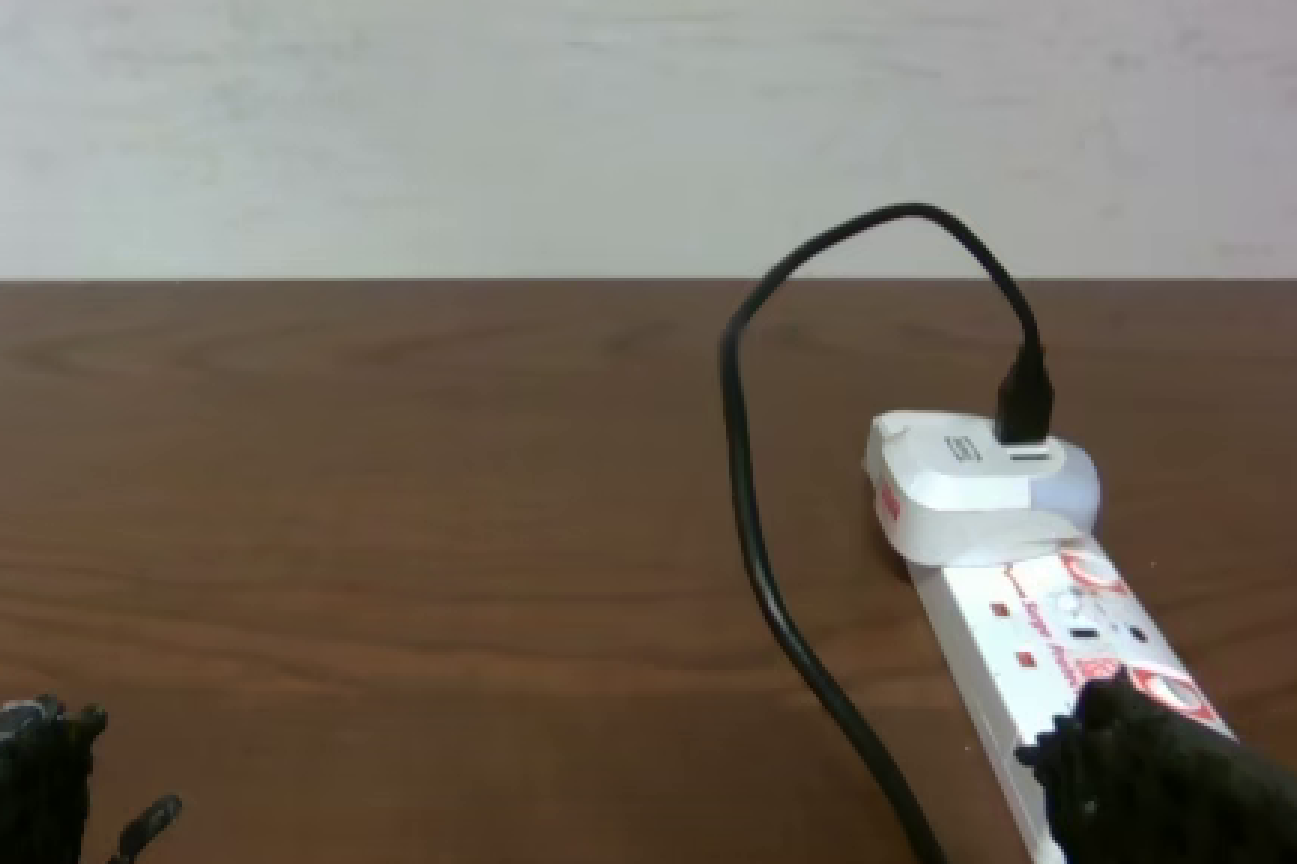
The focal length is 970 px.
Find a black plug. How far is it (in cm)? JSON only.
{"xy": [1026, 393], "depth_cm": 32.8}
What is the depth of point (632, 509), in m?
0.41
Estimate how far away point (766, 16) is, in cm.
54.3
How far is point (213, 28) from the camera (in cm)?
55.7
